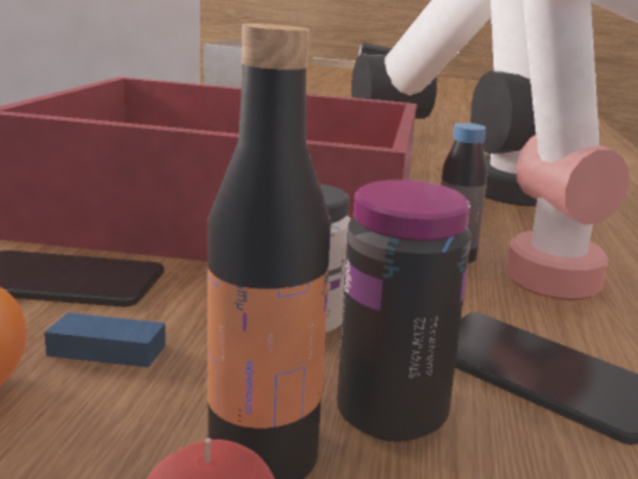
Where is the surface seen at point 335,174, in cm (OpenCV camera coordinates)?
(1.5, -5.7, 55.3)

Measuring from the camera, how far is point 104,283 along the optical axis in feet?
1.774

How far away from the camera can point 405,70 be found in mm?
988

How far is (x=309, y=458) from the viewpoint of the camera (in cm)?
35.4

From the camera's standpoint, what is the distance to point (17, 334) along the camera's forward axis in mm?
403

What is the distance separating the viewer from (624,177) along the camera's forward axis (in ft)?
1.719

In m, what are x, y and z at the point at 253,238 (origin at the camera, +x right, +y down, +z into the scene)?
(-0.028, -0.001, 0.293)

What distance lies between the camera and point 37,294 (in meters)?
0.526

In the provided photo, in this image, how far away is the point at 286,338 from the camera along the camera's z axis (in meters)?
0.313

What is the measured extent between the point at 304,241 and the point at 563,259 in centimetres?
33.6

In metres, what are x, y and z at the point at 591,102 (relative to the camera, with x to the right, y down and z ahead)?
(0.227, -0.113, 0.501)

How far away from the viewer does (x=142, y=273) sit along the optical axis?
55.9cm

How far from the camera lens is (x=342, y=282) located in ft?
1.568
